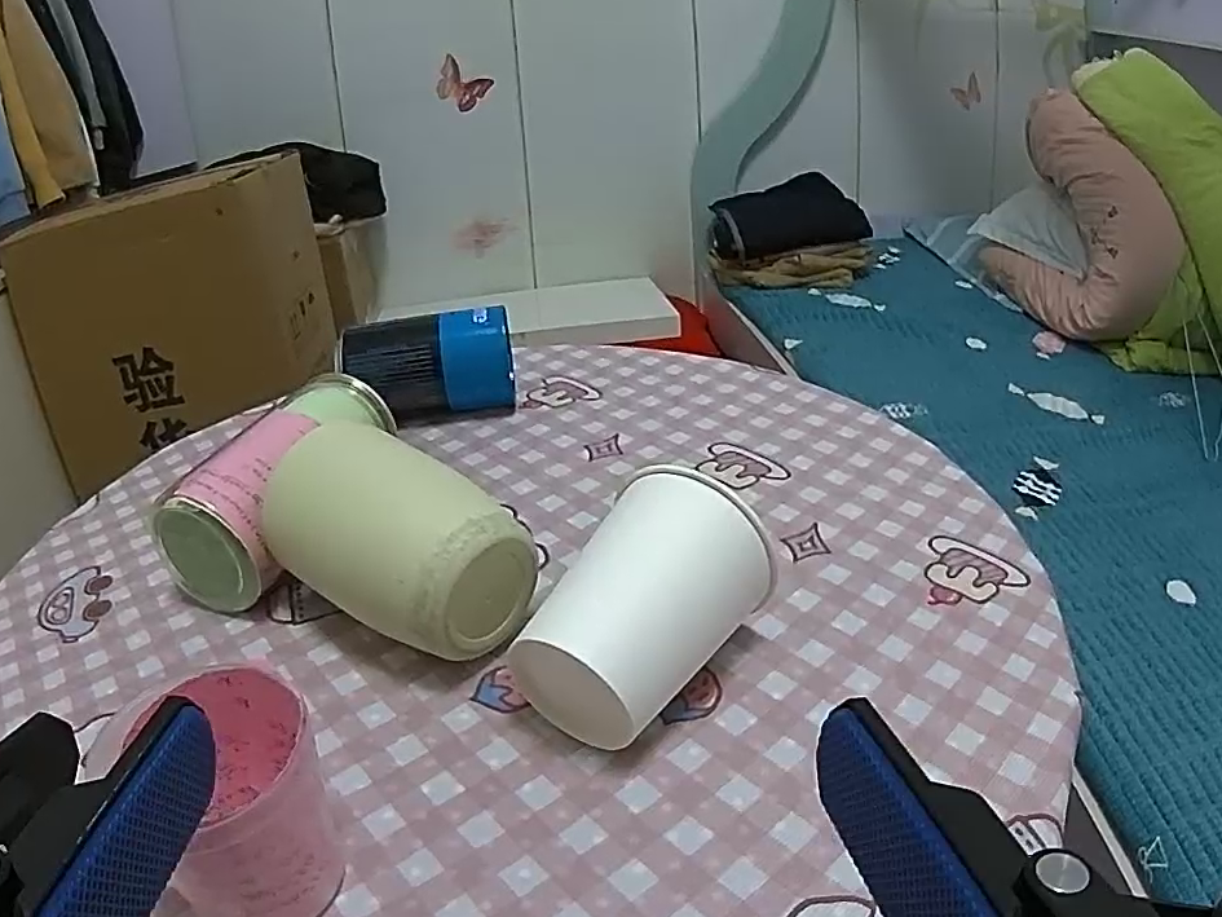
Input: in this photo, which way does the white paper cup at (679, 565) have to slide to end up at the cream tumbler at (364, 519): right or left?
Output: left
Input: The pink cup at (263, 864) is where the white paper cup at (679, 565) has to end up. Which way does it move, left or right?
Output: left
Input: What is the camera-frame offset (left/right, up/down, forward/back) of the cream tumbler at (364, 519) relative to the blue-and-black can at (442, 361)? [centimetres] A rough figure will do. Positive means left and up and forward.
Output: (2, -9, -19)
Input: Destination is the cream tumbler. Moving the pink cup at (263, 864) there: closer to the camera or farther from the camera?
Output: farther
